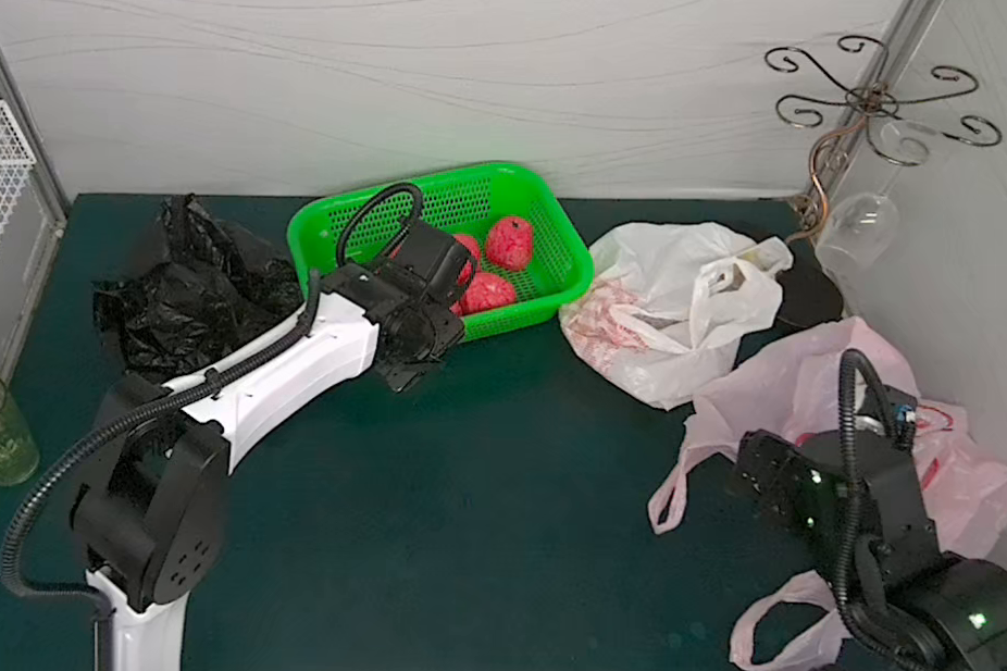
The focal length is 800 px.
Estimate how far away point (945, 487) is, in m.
0.86
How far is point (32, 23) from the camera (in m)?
1.02
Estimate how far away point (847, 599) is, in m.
0.54
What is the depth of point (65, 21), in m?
1.02
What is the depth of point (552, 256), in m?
1.12
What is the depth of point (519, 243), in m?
1.12
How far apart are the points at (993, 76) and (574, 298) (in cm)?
53.4
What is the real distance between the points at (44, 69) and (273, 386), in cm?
74.6
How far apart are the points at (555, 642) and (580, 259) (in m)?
0.48
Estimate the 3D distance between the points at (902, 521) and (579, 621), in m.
0.38
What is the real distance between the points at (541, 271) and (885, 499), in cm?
65.1
